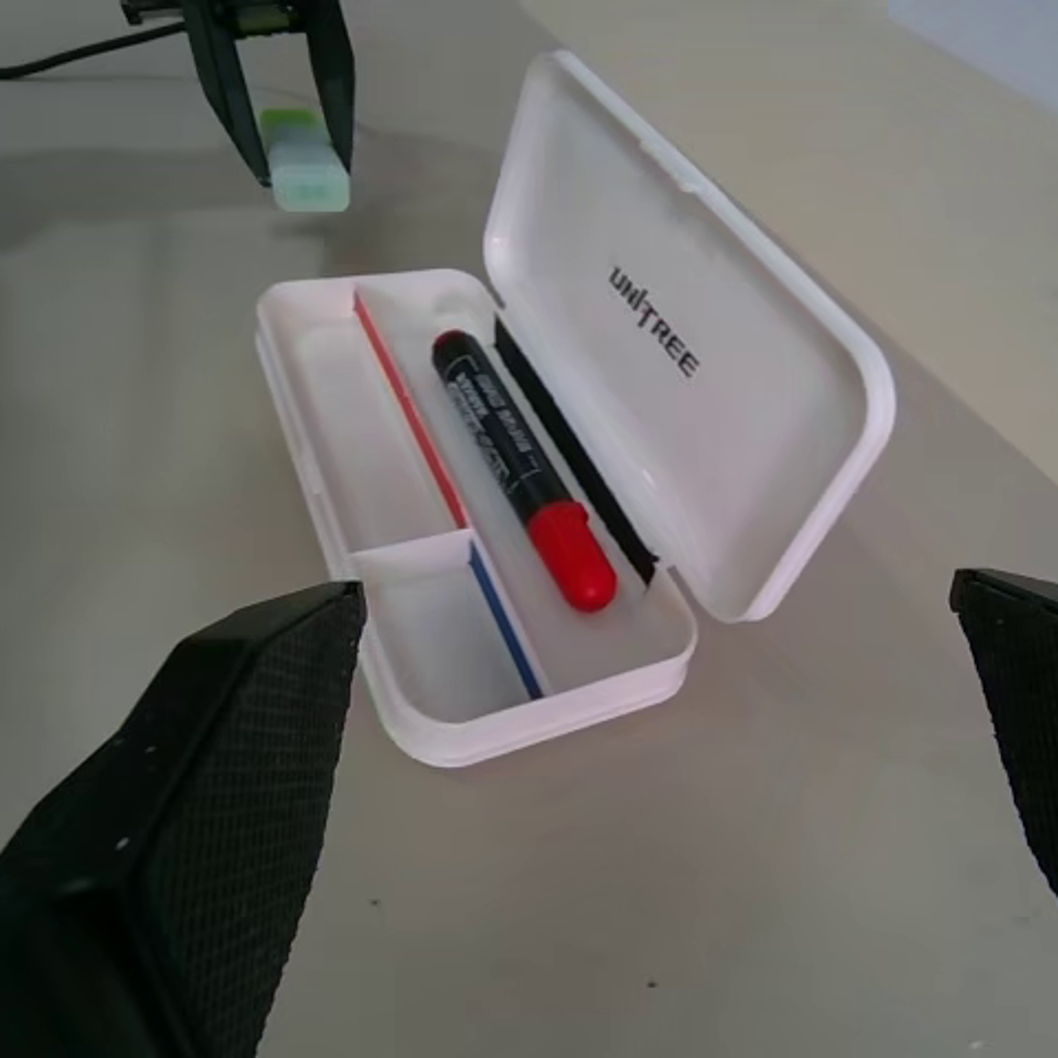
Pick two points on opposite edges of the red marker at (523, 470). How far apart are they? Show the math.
Physical size ≈ 1.7 cm
Edge pixels: (500, 484), (546, 458)
Size in pixels = sqrt((546 - 500)^2 + (484 - 458)^2) = 53 px
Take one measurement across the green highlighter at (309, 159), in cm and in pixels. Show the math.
Physical size ≈ 2.4 cm
Edge pixels: (270, 167), (335, 155)
Size in pixels = sqrt((335 - 270)^2 + (167 - 155)^2) = 66 px
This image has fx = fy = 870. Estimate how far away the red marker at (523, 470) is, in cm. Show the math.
Depth = focal length * physical size / size in pixels = 870 * 1.7 / 53 = 27.9 cm
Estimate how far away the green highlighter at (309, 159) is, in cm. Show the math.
Depth = focal length * physical size / size in pixels = 870 * 2.4 / 66 = 31.6 cm
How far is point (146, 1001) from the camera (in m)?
0.057
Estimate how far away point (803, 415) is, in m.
0.191
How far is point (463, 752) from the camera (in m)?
0.206
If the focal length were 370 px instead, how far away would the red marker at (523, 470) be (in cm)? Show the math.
Depth = focal length * physical size / size in pixels = 370 * 1.7 / 53 = 11.9 cm
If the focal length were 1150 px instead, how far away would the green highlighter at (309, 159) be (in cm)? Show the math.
Depth = focal length * physical size / size in pixels = 1150 * 2.4 / 66 = 41.8 cm
